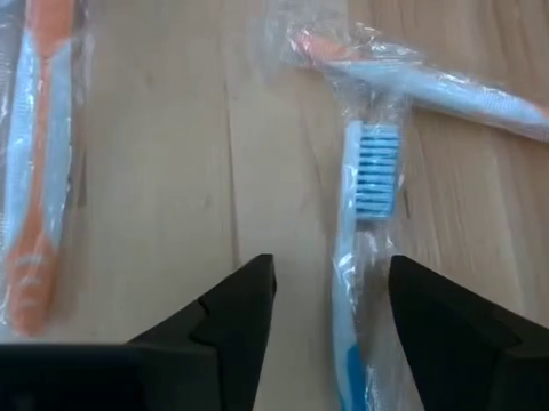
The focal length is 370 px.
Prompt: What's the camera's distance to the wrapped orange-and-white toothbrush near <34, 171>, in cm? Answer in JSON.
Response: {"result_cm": 8.8}

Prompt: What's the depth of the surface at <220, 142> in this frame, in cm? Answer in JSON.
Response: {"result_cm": 9.1}

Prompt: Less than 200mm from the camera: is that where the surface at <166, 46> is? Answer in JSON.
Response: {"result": true}

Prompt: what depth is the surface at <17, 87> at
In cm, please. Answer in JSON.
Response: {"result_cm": 9.1}

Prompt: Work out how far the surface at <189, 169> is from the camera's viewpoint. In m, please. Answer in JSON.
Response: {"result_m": 0.090}

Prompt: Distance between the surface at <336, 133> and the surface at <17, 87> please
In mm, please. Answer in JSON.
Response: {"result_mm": 78}

